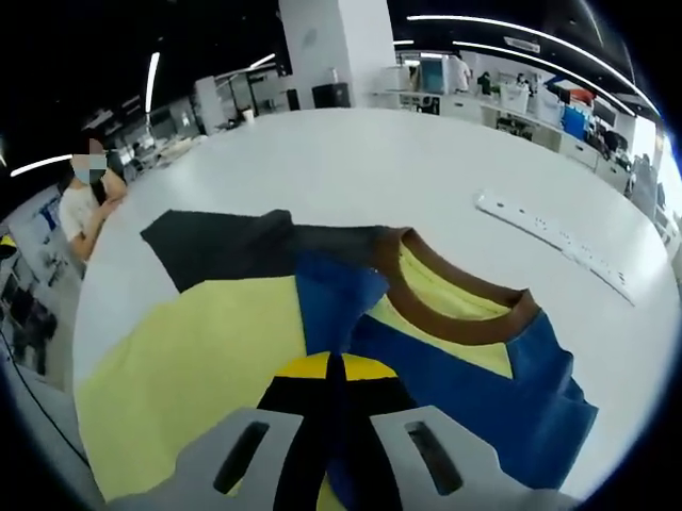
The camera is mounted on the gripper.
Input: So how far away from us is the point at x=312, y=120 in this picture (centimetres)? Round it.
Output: The point at x=312, y=120 sits 74 cm from the camera.
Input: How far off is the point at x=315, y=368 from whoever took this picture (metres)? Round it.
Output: The distance from the camera to the point at x=315, y=368 is 0.09 m.
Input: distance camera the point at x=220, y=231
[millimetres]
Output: The distance between the lens and the point at x=220, y=231 is 268 mm.
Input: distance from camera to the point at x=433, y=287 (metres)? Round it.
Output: Measured from the camera, the point at x=433, y=287 is 0.16 m away.
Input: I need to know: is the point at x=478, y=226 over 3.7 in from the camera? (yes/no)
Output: Yes
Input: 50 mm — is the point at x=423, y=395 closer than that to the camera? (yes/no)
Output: No
